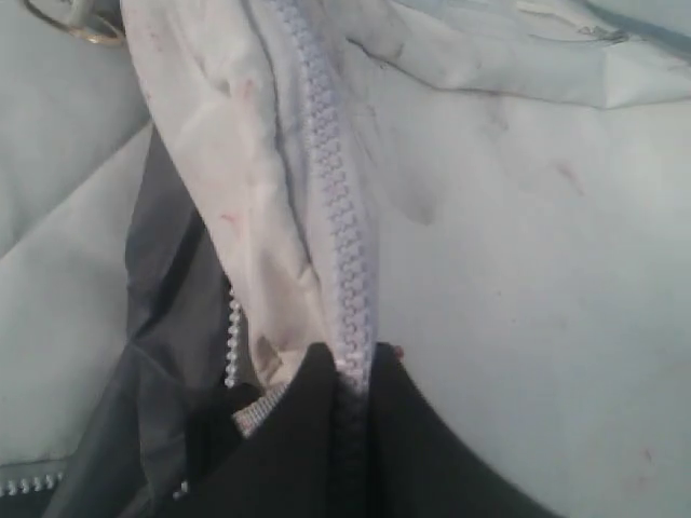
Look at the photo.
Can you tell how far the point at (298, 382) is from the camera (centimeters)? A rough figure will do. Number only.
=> 9
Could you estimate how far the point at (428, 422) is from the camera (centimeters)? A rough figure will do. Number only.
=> 8
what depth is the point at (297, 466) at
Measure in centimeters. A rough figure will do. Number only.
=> 7
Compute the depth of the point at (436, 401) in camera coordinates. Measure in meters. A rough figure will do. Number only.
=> 0.22
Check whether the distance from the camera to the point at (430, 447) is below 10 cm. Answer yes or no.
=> Yes.
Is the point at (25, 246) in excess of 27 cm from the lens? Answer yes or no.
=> No.
